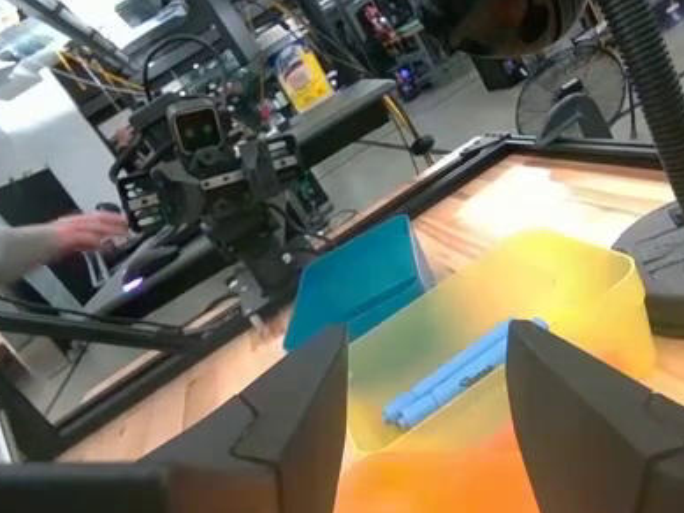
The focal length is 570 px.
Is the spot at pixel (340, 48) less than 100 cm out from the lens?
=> No.
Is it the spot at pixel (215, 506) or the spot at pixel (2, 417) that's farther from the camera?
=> spot at pixel (2, 417)
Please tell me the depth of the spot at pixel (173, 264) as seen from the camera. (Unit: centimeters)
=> 111
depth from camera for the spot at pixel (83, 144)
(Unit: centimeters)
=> 540
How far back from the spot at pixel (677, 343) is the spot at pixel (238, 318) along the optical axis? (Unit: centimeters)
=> 44
